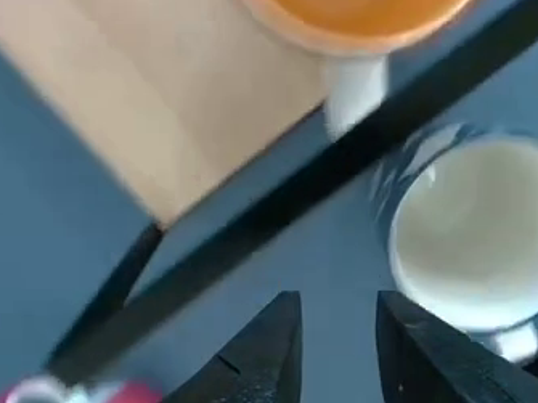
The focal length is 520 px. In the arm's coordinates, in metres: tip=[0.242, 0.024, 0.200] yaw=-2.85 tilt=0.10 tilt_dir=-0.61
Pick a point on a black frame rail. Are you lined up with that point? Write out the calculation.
Black frame rail: at (320, 185)
Going straight down, the gripper lands at: (344, 166)
Gap right in the image ≈ -0.015 m
Gap up in the image ≈ -0.011 m
Image right, in the arm's axes = (cos(yaw), sin(yaw)) = (cos(-2.85), sin(-2.85)) = (-0.958, -0.287)
Image up, in the arm's axes = (-sin(yaw), cos(yaw)) = (0.287, -0.958)
Move = gap right × image right + gap up × image up = -0.015 × (-0.958, -0.287) + (-0.011) × (0.287, -0.958) = (0.011, 0.015) m
Goal = tip + move = (0.242, 0.024) + (0.011, 0.015) = (0.253, 0.039) m
Distance to move = √(0.011² + 0.015²) = 0.019 m
Lined up (within 0.02 m)? 0.019 < 0.02, so yes
